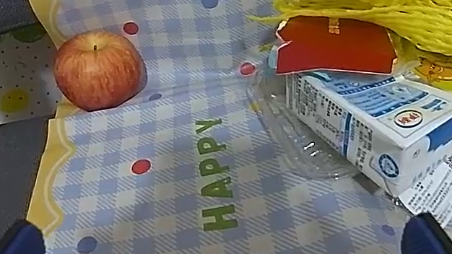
To reach the red packet at (x=313, y=42), which way would the apple at (x=100, y=68) need to slide across the image, right or left?
a) right b) left
a)
Horizontally, relative to the red packet at (x=313, y=42), is the paper slip at (x=441, y=189) left or right in the picture?
a) left b) right
b)
If the fingers spread to 15 centimetres, is the apple at (x=100, y=68) narrow enough for them?
a) No b) Yes
b)
With the paper slip at (x=441, y=189) as the destination, does the apple at (x=100, y=68) travel closer to the camera or farther from the camera?
a) closer b) farther
a)
